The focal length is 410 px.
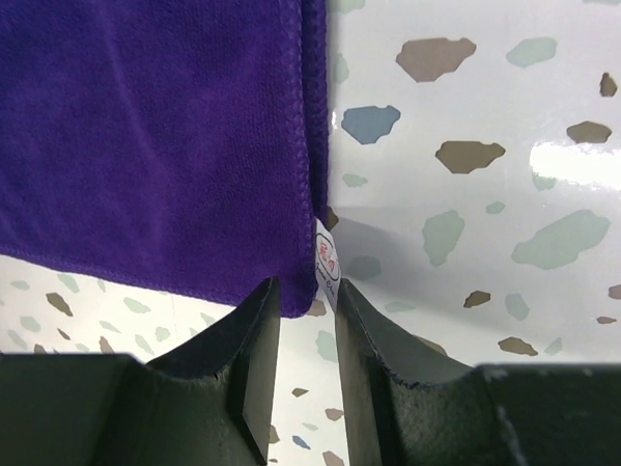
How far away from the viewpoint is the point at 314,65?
0.123 metres

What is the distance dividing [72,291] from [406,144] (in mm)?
208

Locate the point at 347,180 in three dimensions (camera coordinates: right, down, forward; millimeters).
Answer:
(13, -18, 143)

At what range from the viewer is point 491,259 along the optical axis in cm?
13.8

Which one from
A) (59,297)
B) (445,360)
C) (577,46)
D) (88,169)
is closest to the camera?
(445,360)

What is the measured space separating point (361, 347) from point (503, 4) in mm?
94

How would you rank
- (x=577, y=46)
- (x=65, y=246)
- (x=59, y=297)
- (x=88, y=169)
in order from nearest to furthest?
(x=577, y=46), (x=88, y=169), (x=65, y=246), (x=59, y=297)

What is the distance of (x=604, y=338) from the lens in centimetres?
13.7

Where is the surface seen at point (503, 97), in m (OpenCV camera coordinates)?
(0.055, -0.038, 0.115)

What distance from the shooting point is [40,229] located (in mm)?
199

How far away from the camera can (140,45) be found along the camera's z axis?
0.444 feet

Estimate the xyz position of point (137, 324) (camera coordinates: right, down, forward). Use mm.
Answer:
(-97, 51, 227)

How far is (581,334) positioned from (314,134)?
0.376 ft

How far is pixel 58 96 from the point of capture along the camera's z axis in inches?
6.30

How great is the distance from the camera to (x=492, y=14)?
0.107m

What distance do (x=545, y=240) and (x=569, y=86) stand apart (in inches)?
1.84

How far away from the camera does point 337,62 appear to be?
0.414 feet

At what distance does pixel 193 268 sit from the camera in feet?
0.572

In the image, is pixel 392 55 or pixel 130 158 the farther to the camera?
pixel 130 158

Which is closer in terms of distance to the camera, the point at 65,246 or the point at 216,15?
the point at 216,15

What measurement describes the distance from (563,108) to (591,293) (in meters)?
0.062

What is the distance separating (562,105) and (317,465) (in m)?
0.217

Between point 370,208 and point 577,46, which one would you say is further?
point 370,208
